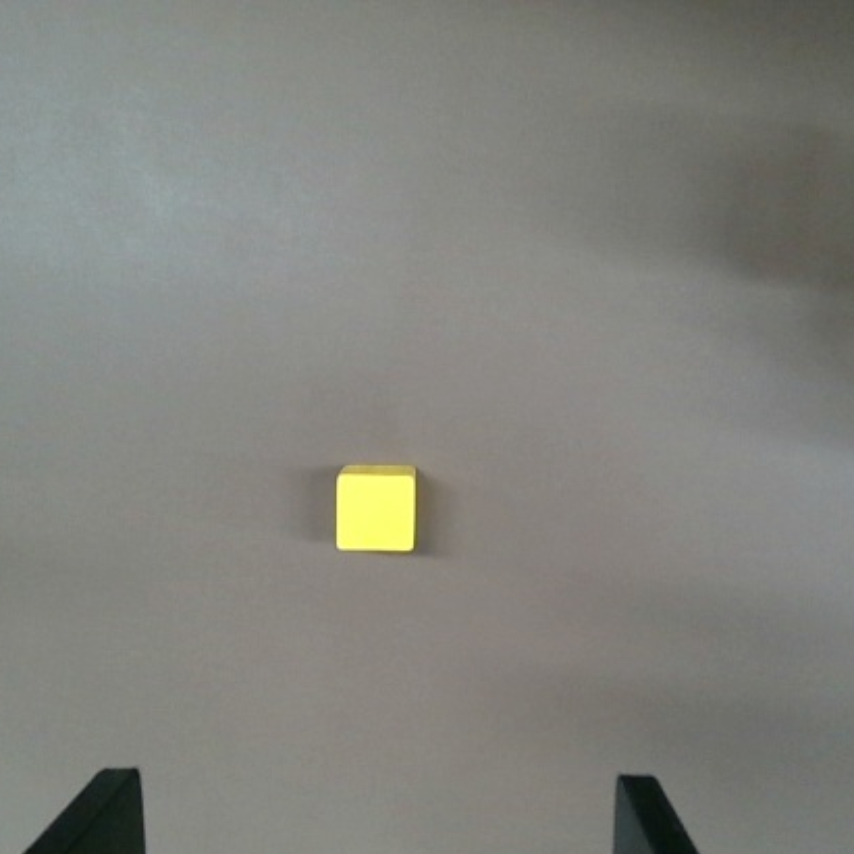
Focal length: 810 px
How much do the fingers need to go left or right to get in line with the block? Around 2.4 cm to the left.
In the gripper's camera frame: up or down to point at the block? Up, in the camera frame.
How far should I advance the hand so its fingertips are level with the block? Around 35.3 cm to go.
